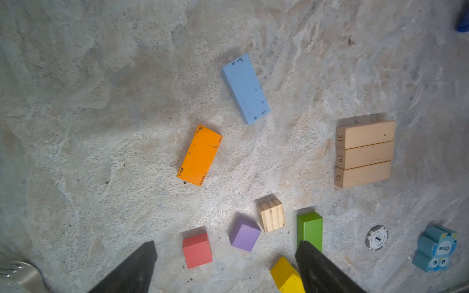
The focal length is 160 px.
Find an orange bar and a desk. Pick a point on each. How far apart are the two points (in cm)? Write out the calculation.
Orange bar: pixel (199, 155), depth ~ 17.4 cm
Desk: pixel (76, 127), depth ~ 16.1 cm
Difference across the image ~ 12.3 cm
Depth difference = 17.4 - 16.1 = 1.3 cm
Straight-line distance = sqrt(difference across the image**2 + depth difference**2) = sqrt(12.3**2 + 1.3**2) = 12.4 cm
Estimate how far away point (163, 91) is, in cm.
16.9
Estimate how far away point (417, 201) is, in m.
0.27
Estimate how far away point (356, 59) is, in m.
0.20
